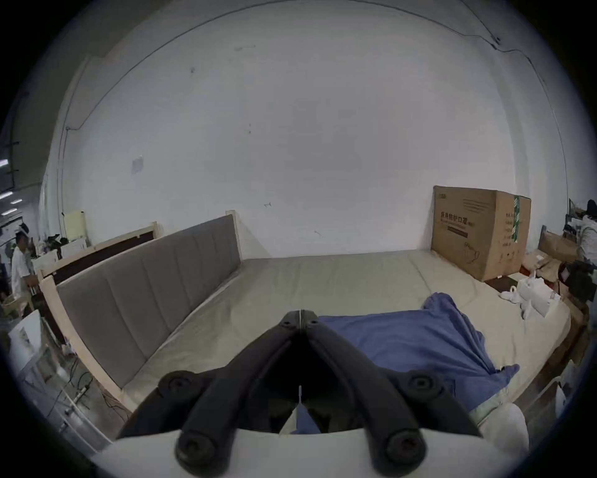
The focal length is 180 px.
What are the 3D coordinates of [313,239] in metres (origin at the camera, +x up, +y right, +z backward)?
(0.000, 0.104, -1.253)

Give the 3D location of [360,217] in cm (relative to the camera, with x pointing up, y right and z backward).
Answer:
(15.5, 43.0, -118.4)

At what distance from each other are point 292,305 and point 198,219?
107.5 centimetres

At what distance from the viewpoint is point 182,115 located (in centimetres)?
106.4

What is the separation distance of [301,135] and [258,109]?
1.281 feet

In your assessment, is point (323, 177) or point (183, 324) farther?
point (323, 177)

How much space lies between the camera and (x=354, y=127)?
1.017 meters

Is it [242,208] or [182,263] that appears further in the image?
[242,208]

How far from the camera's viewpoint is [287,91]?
980 millimetres

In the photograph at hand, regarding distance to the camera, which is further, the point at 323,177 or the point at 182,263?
the point at 323,177

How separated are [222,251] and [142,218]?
3.927ft

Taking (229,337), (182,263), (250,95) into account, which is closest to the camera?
(229,337)

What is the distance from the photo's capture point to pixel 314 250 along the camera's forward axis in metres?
1.275

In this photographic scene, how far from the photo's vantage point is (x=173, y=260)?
60.7cm

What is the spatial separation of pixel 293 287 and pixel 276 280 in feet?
0.407

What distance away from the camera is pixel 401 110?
3.042ft

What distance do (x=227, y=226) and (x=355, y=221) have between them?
87.4cm

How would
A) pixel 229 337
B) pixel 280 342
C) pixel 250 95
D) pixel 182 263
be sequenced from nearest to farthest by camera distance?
pixel 280 342
pixel 229 337
pixel 182 263
pixel 250 95

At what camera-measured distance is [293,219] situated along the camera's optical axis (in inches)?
48.38

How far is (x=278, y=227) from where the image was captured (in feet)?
4.112

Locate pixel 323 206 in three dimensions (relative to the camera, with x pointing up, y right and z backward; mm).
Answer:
(230, 170, -1186)

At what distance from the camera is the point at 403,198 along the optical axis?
111.5cm

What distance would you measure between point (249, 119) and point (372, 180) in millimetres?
971
